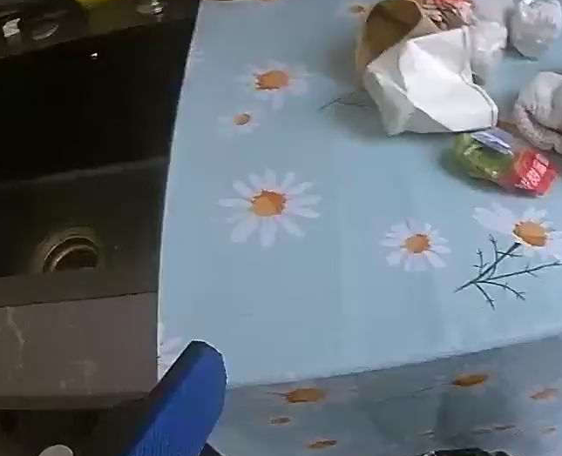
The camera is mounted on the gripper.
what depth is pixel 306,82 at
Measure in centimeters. Around 44.0cm.
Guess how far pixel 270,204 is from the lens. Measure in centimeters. Approximately 36.3cm.
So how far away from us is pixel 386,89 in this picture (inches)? Roughly 13.8in from the viewpoint.
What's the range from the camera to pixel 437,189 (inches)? The camera is 13.8in from pixel 437,189.
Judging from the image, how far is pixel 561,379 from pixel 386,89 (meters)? Just about 0.249m.
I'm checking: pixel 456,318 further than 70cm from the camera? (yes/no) No
